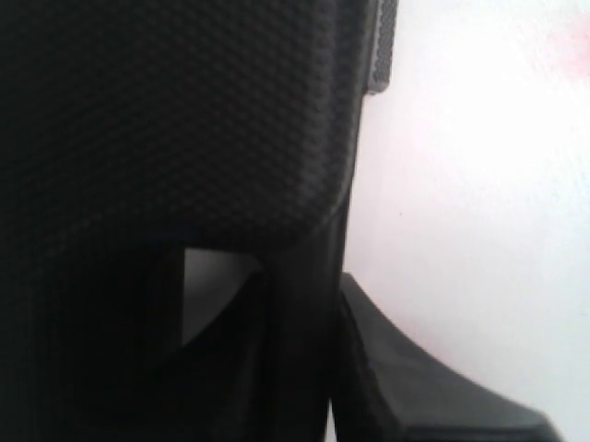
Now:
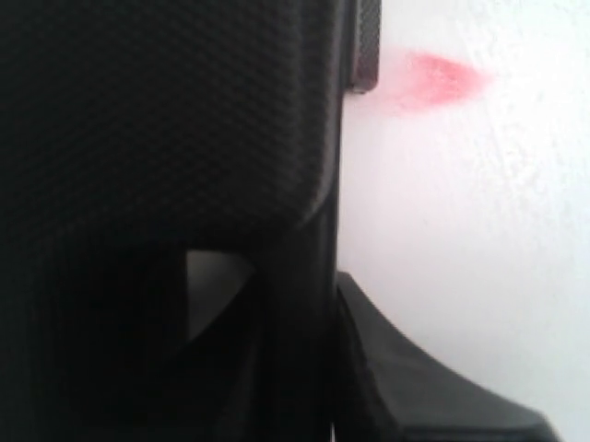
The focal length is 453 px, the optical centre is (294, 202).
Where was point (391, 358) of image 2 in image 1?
on the gripper
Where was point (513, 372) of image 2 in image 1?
out of view
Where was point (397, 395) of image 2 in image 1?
on the gripper
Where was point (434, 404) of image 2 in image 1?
on the gripper
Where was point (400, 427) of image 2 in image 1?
on the gripper
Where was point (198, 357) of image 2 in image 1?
on the gripper
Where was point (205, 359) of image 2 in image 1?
on the gripper
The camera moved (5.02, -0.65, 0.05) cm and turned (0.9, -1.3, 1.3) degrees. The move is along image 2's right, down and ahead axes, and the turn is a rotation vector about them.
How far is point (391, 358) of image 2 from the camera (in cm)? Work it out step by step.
Same point in image 1: it moves with the camera, so can't triangulate
Depth by eye ≈ 7.6 cm
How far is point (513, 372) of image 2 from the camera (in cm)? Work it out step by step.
Same point in image 1: out of view, so can't triangulate
Depth by eye ≈ 12.3 cm
